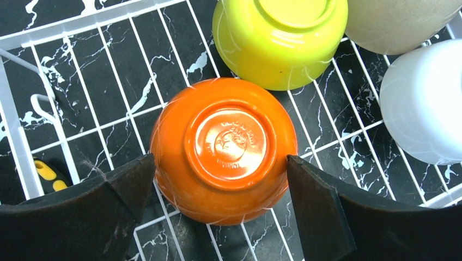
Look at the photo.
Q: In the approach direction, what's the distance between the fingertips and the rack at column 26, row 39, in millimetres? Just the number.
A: 94
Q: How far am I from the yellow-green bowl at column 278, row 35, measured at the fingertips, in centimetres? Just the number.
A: 9.5
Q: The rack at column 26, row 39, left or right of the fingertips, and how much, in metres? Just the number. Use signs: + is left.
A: 0.152
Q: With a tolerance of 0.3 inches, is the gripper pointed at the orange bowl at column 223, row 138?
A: no
